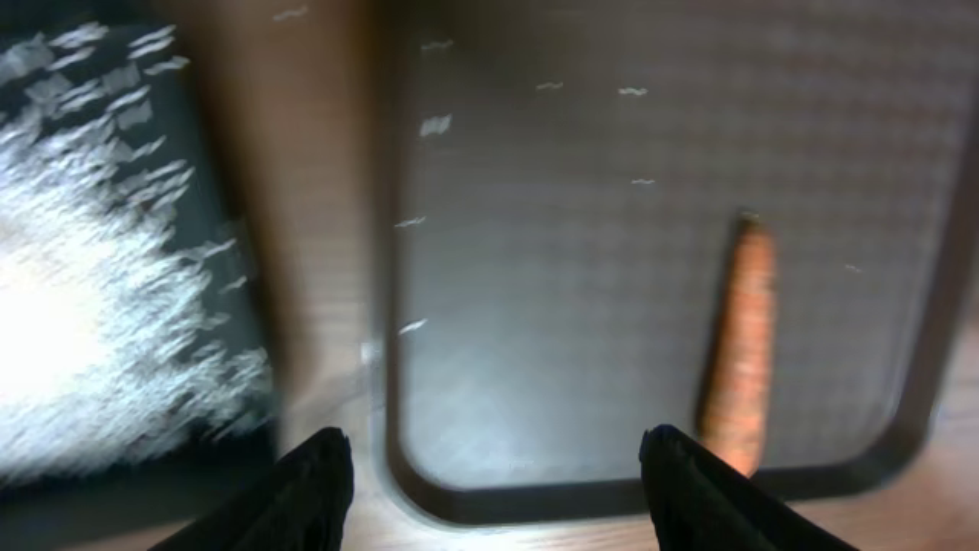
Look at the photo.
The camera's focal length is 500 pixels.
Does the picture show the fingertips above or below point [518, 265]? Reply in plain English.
The fingertips appear below point [518, 265] in the picture.

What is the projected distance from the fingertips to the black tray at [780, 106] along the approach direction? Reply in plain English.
The remaining forward travel before the fingers are even with the black tray at [780, 106] is 0.167 meters.

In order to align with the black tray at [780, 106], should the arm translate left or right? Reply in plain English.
To reach the black tray at [780, 106], the hand has to go right.

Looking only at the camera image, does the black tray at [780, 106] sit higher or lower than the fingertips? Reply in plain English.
The black tray at [780, 106] is higher in the camera image.

